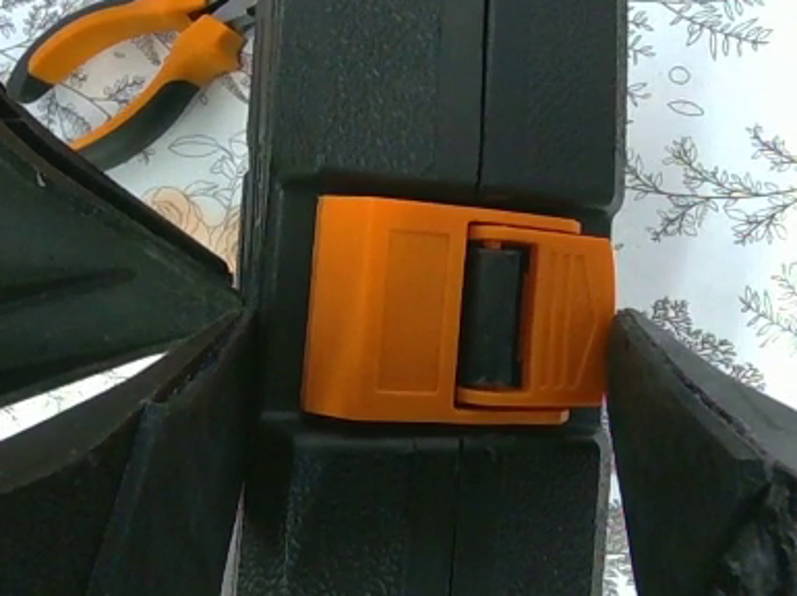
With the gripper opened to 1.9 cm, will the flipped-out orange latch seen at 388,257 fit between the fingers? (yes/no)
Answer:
no
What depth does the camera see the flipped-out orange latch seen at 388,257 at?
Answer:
around 12.3 cm
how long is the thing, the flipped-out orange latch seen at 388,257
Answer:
around 5.0 cm
